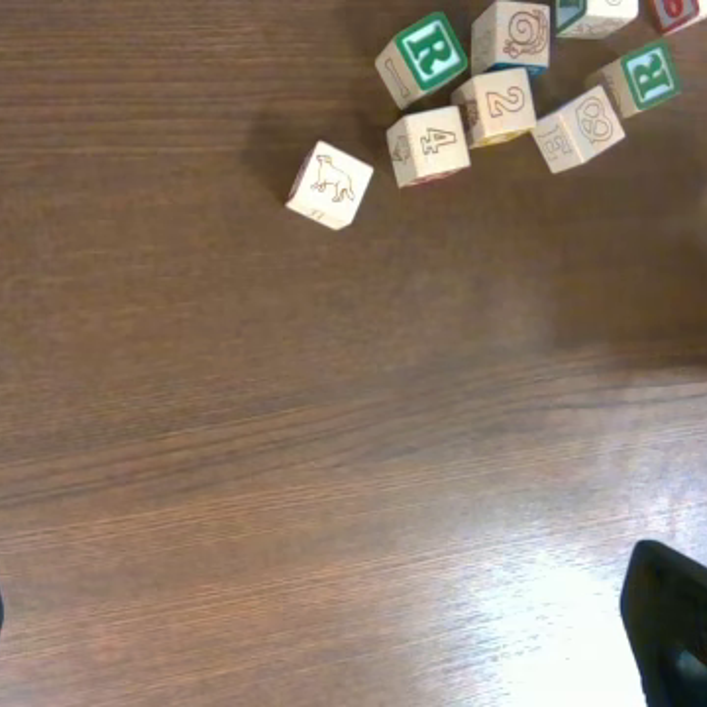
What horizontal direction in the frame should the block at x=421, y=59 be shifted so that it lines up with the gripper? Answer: Left
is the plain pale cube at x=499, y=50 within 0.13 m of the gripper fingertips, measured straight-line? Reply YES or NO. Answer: NO
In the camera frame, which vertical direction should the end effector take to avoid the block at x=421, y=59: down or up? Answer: Down
